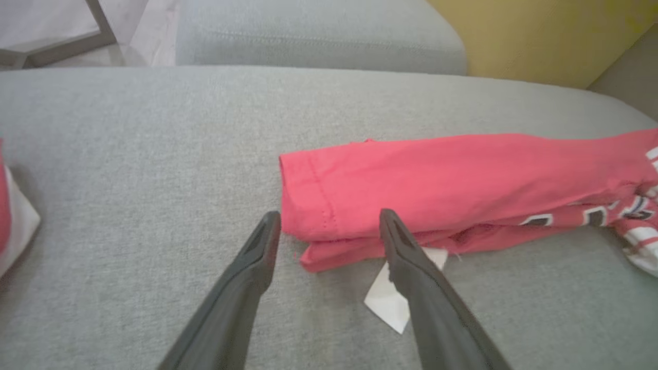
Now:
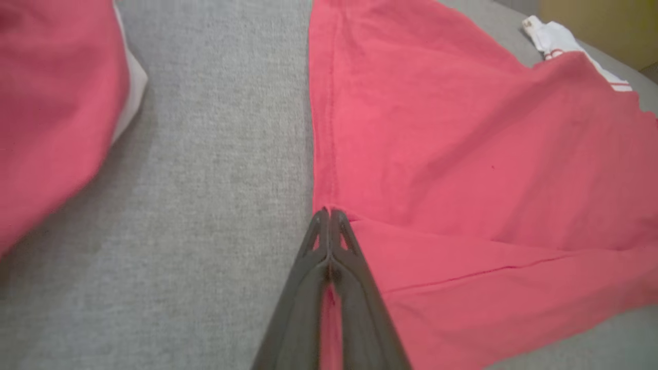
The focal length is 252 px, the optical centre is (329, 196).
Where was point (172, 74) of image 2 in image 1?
[65, 209]
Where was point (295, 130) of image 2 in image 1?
[172, 236]
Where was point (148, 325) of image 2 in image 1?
out of view
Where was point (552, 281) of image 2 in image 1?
hidden
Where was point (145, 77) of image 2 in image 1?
[37, 218]
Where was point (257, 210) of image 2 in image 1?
[121, 325]
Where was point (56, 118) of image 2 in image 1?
out of view
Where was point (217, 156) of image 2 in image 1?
[90, 276]
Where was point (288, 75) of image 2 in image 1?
[173, 187]
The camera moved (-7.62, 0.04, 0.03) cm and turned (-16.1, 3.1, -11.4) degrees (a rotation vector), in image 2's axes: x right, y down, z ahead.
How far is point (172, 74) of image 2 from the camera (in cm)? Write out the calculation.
In image 1: (65, 209)
Lens distortion: too large to triangulate
Estimated depth ≈ 12.1 cm
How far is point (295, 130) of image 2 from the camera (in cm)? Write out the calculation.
In image 1: (172, 236)
Lens distortion: small
Corrected for the turn = (172, 236) rotated by (16.1, -3.1, 11.4) degrees = (152, 130)
Shift in x = 152 - 295 = -143 px
Pixels from centre = 152 - 329 = -177 px
Depth = (focal length × move right - pixels from centre × move ahead) / shift = (252 × (-7.62) - (-177) × 0.03) / (-143) = (-1920.24 - (-5.31)) / (-143) = -1914.93 / (-143) = 13.4 cm
